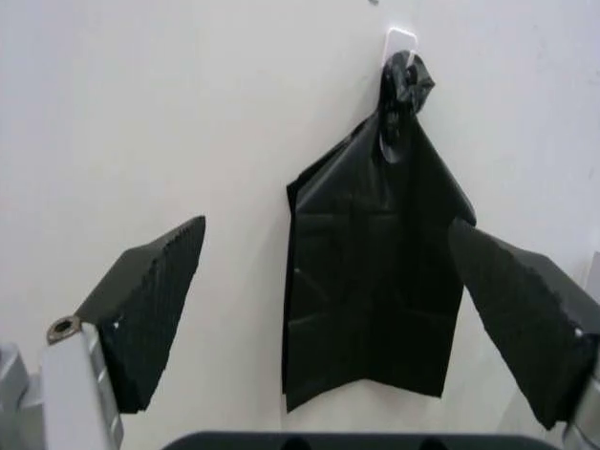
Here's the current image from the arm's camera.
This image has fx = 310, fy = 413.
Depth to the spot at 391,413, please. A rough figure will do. In camera coordinates, the spot at 391,413 has a depth of 0.60 meters.
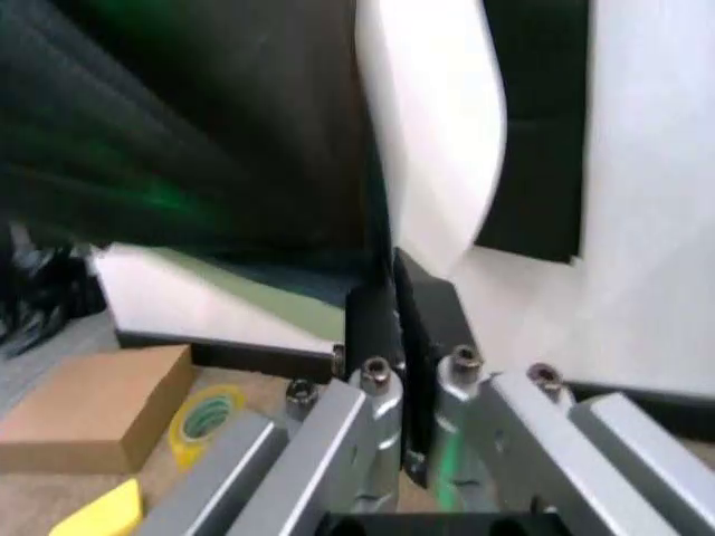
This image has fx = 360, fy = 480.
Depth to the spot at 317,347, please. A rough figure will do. In camera coordinates, the spot at 317,347 has a depth of 0.64 meters.
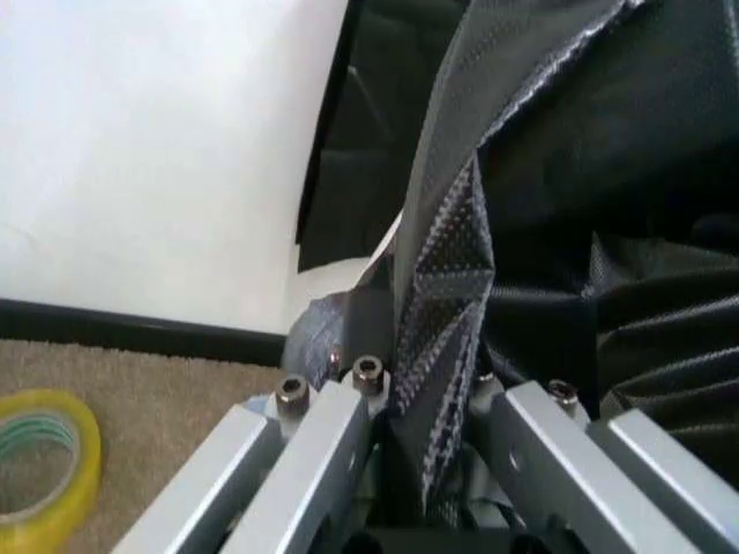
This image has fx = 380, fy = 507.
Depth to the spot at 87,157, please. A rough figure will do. In camera coordinates, the spot at 87,157 has a depth of 0.35 meters.
